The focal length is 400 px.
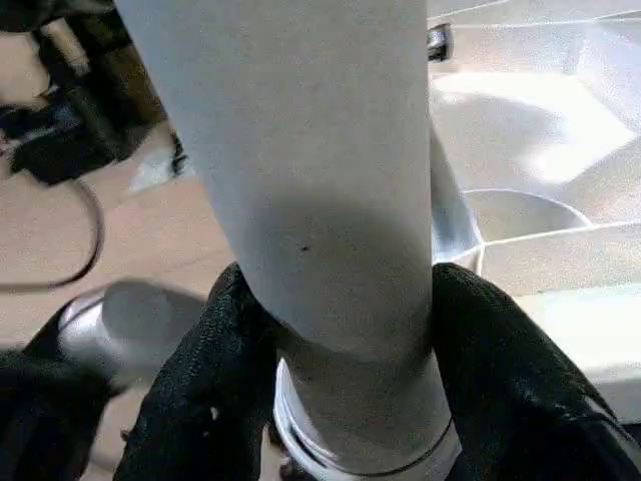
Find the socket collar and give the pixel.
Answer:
[371, 452]

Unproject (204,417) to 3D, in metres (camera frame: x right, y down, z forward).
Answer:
(-0.019, 0.028, 0.064)

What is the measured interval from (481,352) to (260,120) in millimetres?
59

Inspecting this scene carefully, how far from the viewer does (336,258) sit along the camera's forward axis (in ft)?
0.24

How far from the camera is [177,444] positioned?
2.39 inches

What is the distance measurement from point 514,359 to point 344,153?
48 mm

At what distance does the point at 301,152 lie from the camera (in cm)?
6.4

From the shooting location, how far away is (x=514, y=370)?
2.72 inches

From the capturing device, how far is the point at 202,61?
56mm

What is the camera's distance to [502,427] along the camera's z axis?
68 millimetres

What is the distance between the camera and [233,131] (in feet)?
0.21

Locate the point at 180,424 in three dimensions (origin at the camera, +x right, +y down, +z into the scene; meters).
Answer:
(-0.022, 0.029, 0.062)

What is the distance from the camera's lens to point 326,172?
0.07 m

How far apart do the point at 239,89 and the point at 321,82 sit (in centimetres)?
1.2
